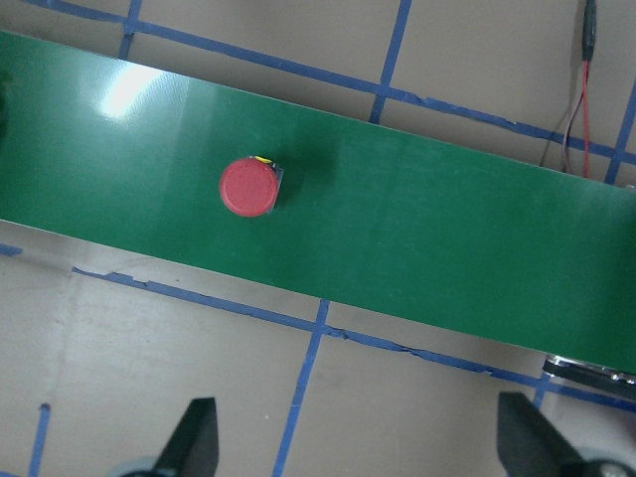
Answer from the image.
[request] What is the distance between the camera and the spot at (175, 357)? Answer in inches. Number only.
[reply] 18
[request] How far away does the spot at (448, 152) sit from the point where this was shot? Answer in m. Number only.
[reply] 0.37
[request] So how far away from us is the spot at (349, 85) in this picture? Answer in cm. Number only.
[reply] 43
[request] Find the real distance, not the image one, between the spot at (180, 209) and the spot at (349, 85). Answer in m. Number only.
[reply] 0.19
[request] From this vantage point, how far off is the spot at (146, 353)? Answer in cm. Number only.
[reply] 47
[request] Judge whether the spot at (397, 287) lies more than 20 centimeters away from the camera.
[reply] yes
